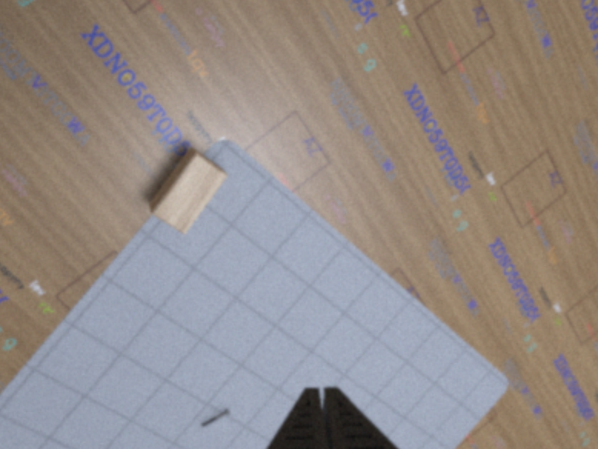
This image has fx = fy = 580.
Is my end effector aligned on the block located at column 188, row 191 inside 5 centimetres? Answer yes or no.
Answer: No
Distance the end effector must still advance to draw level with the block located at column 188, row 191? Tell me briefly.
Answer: Approx. 25.1 centimetres.
